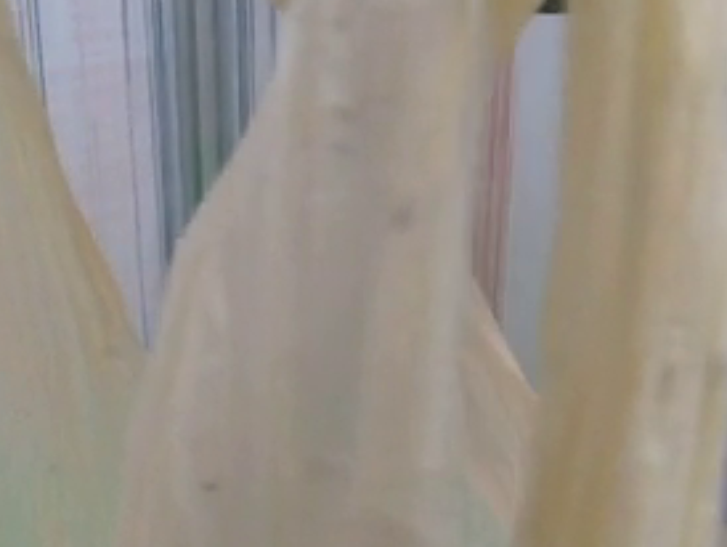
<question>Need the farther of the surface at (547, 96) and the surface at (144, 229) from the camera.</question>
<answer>the surface at (144, 229)</answer>
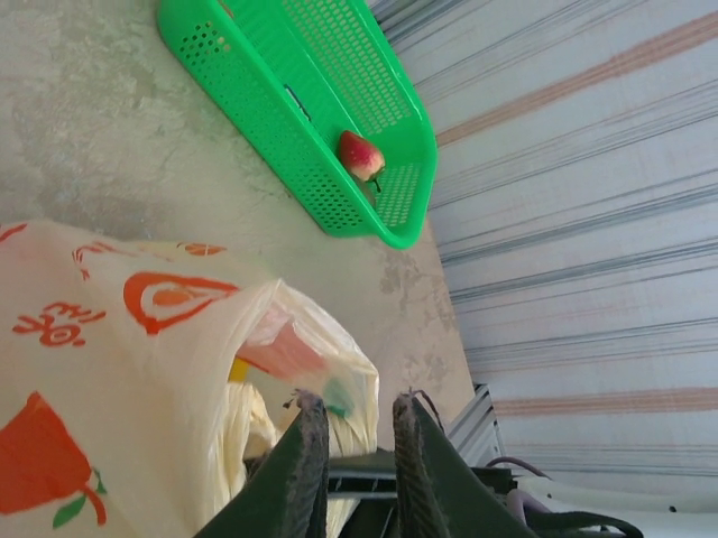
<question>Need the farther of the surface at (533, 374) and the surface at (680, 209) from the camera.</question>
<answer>the surface at (533, 374)</answer>
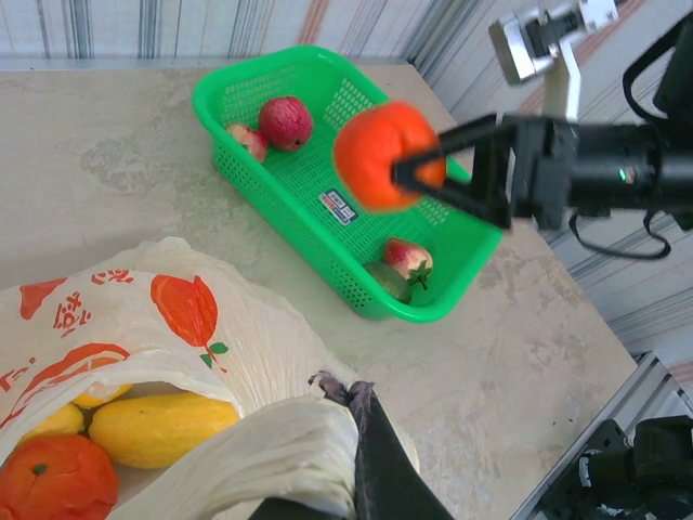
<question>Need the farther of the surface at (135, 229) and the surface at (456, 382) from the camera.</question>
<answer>the surface at (456, 382)</answer>
